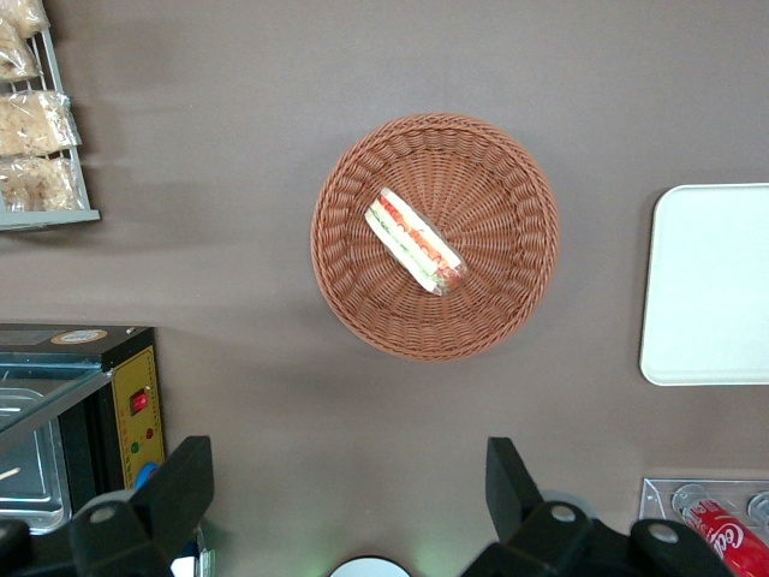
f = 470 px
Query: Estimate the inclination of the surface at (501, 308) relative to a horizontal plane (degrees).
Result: 49 deg.
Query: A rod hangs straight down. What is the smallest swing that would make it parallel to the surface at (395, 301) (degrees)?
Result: 84 deg.
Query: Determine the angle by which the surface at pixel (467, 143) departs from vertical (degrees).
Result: 28 deg.
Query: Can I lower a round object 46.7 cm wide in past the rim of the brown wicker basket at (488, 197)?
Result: No.
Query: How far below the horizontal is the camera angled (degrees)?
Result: 79 deg.
